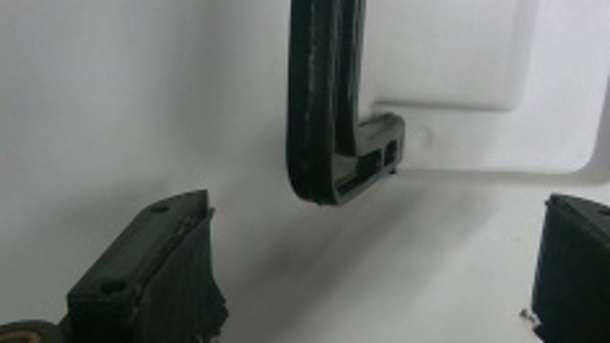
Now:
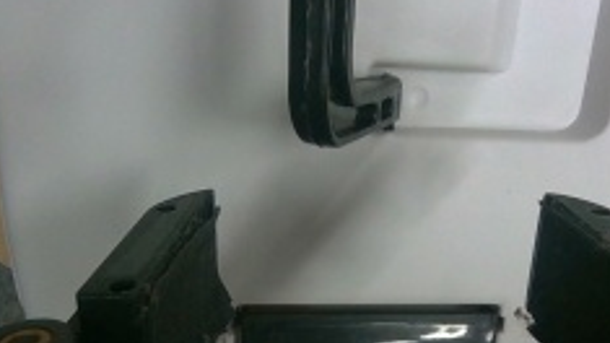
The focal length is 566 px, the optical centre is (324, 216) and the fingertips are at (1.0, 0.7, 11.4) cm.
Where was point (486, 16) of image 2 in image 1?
[497, 51]
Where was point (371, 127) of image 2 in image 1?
[373, 176]
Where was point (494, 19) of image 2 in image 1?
[505, 54]
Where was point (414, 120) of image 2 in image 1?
[417, 162]
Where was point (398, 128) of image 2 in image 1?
[401, 171]
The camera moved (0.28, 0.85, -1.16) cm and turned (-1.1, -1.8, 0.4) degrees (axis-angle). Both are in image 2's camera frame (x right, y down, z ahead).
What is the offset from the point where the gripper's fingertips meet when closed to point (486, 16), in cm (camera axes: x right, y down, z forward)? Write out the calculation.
In image 1: (497, 51)
Lens distortion: small
With the camera's turn undone = (497, 51) rotated by (1.1, 1.8, -0.4) degrees = (517, 36)
Shift in x = 517 − 486 = 31 px
Pixels from centre = 517 − 324 = 193 px
Depth = (focal length × move right − pixels from centre × move ahead) / shift = (566 × 0.28 − 193 × (-1.16)) / 31 = (158.48 − (-223.88)) / 31 = 382.36 / 31 = 12.3 cm
Right of the camera = (x − centre x) × depth / focal length = (486 − 324) × 12.3 / 566 = 3.5 cm
Down from the camera = (y − centre y) × depth / focal length = (16 − 216) × 12.3 / 566 = -4.3 cm
Offset = (right, down, depth) − fingertips = (3.5, -4.3, 12.3) − (1.0, 0.7, 11.4) = (2.5, -5.0, 0.9) cm
If I closed now, would that point be between the fingertips? no
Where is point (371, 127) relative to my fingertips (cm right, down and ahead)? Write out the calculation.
In image 1: (373, 176)
Lens distortion: small
With the camera's turn undone = (373, 176) rotated by (1.1, 1.8, -0.4) degrees = (391, 165)
Shift in y = 165 − 127 = 38 px
Pixels from centre = 165 − 216 = -51 px
Depth = (focal length × move down − pixels from centre × move ahead) / shift = (566 × 0.85 − (-51) × (-1.16)) / 38 = (481.1 − 59.16) / 38 = 421.94 / 38 = 11.1 cm
Right of the camera = (x − centre x) × depth / focal length = (371 − 324) × 11.1 / 566 = 0.9 cm
Down from the camera = (y − centre y) × depth / focal length = (127 − 216) × 11.1 / 566 = -1.7 cm
Offset = (right, down, depth) − fingertips = (0.9, -1.7, 11.1) − (1.0, 0.7, 11.4) = (-0.1, -2.4, -0.3) cm
If I closed now, would that point be between the fingertips? no
